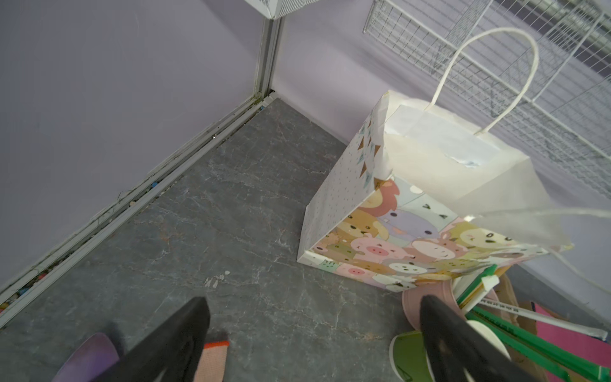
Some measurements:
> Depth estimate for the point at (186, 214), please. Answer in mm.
358
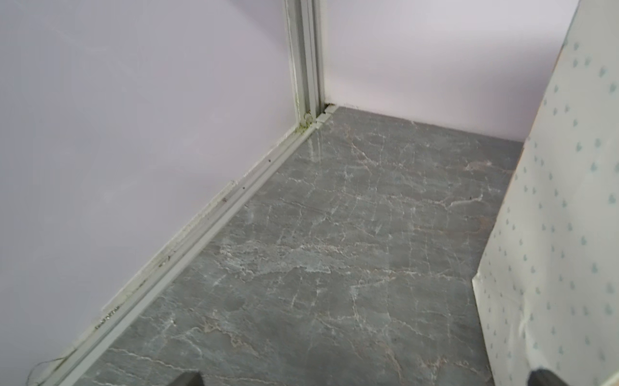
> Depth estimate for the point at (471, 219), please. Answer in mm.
284
